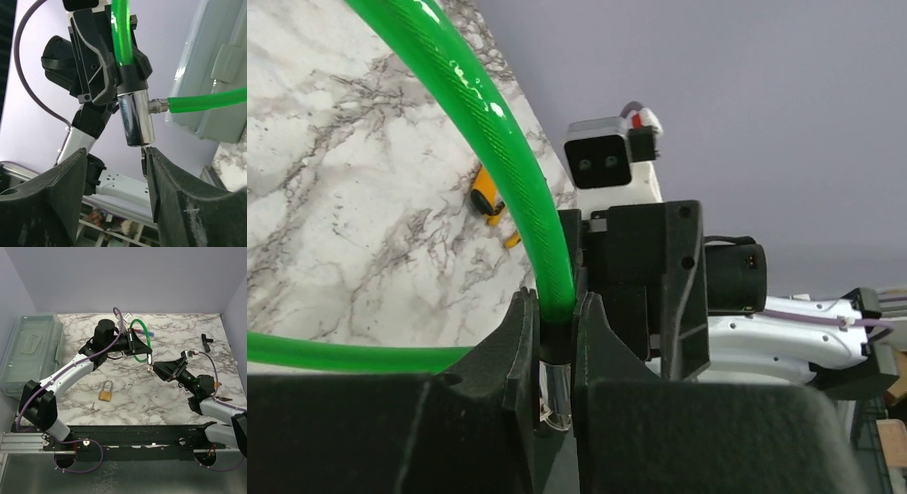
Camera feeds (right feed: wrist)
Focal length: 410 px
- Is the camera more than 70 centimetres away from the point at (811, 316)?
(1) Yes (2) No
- 2
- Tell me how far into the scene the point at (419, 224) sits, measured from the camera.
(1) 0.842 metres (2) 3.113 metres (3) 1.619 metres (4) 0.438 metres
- 4
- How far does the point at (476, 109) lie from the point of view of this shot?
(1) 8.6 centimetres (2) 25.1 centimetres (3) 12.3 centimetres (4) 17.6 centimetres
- 1
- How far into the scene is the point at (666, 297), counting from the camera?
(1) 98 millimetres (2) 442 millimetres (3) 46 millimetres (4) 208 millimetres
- 4
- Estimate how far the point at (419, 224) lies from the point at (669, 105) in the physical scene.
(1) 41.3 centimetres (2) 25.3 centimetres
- 1
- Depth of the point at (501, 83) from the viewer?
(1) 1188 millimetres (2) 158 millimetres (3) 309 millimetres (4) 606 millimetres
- 4
